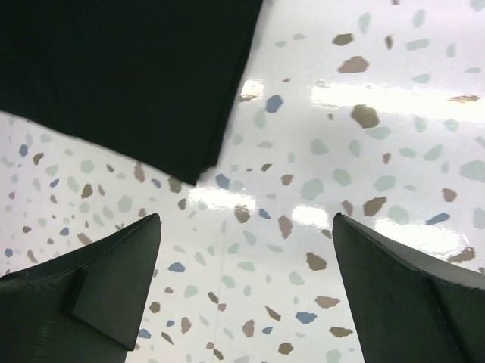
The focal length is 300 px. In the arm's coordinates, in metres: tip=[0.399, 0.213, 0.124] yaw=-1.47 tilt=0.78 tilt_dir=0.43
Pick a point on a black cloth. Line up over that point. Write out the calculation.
Black cloth: at (137, 79)
Going straight down, the gripper lands at: (287, 189)
Error right in the picture ≈ -0.139 m
Error up in the picture ≈ 0.097 m
Picture right, in the arm's axes = (cos(yaw), sin(yaw)) = (cos(-1.47), sin(-1.47)) = (0.101, -0.995)
Picture up, in the arm's axes = (-sin(yaw), cos(yaw)) = (0.995, 0.101)
Move = error right · picture right + error up · picture up = -0.139 · (0.101, -0.995) + 0.097 · (0.995, 0.101) = (0.082, 0.148) m
New position = tip + move = (0.399, 0.213) + (0.082, 0.148) = (0.481, 0.361) m
Length of the move = √(0.082² + 0.148²) = 0.169 m
Lined up before moving (within 0.02 m)? 0.169 ≥ 0.02, so no
